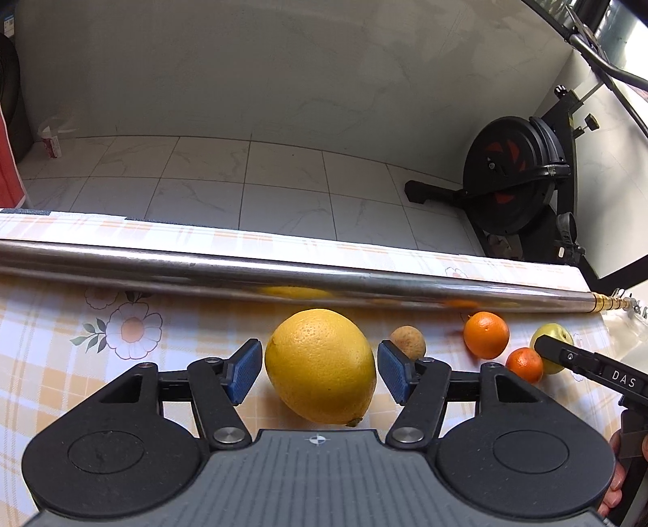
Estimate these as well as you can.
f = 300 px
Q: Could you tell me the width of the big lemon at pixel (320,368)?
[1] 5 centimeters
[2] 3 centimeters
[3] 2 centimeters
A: 1
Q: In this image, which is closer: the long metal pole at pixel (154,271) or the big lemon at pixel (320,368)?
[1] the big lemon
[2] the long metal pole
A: 1
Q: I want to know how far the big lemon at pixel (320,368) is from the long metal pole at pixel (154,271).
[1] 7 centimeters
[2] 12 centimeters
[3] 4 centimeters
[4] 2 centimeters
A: 2
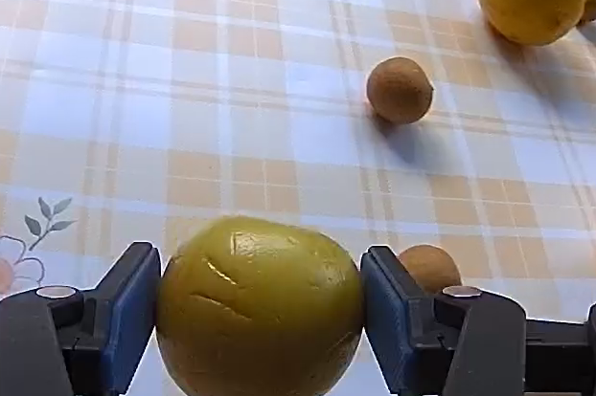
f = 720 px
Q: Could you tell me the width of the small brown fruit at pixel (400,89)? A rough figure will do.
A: 3 centimeters
